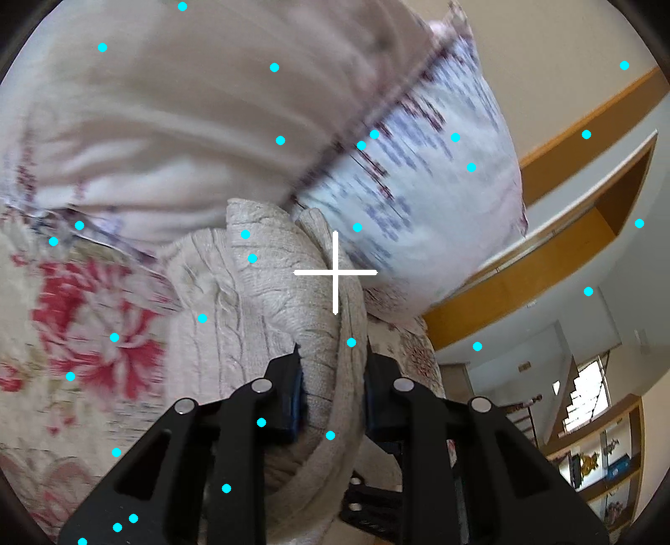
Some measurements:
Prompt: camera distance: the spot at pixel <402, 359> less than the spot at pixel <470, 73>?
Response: no

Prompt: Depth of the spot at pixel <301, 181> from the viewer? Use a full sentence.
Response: The distance between the lens and the spot at pixel <301, 181> is 242 mm.

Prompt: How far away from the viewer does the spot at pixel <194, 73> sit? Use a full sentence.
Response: In this image, the depth of the spot at pixel <194, 73> is roughly 96 mm.

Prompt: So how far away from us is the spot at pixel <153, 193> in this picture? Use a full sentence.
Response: Measured from the camera, the spot at pixel <153, 193> is 142 mm away.

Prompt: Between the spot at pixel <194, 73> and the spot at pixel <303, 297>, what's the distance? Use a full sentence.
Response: The distance separating the spot at pixel <194, 73> and the spot at pixel <303, 297> is roughly 142 mm.

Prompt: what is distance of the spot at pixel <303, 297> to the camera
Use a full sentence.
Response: The z-distance from the camera to the spot at pixel <303, 297> is 114 mm.

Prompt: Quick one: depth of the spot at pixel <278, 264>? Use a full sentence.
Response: The z-distance from the camera to the spot at pixel <278, 264> is 120 mm.

